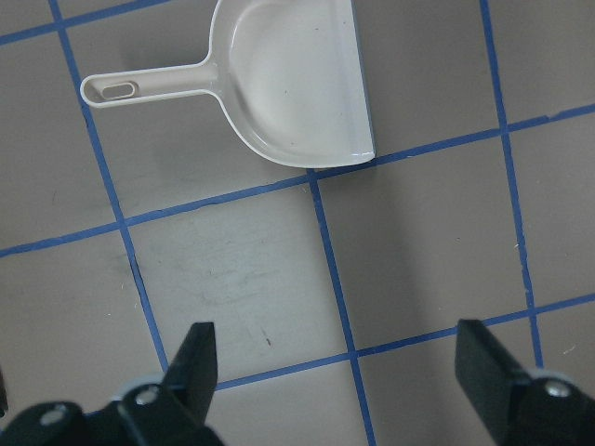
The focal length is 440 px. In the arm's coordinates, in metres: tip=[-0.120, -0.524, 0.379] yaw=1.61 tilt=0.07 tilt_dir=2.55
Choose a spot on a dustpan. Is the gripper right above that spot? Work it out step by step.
Dustpan: at (282, 65)
Spot straight below the gripper: (308, 208)
Error right in the picture ~ -0.027 m
Error up in the picture ~ 0.168 m
Picture right, in the arm's axes = (cos(yaw), sin(yaw)) = (cos(1.61), sin(1.61)) = (-0.039, 0.999)
Picture up, in the arm's axes = (-sin(yaw), cos(yaw)) = (-0.999, -0.039)
Move = error right * picture right + error up * picture up = -0.027 * (-0.039, 0.999) + 0.168 * (-0.999, -0.039) = (-0.167, -0.034) m
Target = tip + move = (-0.120, -0.524) + (-0.167, -0.034) = (-0.287, -0.558) m
Distance to move = sqrt((-0.167)**2 + (-0.034)**2) = 0.170 m
Lined up (within 0.02 m)? 0.170 >= 0.02, so no
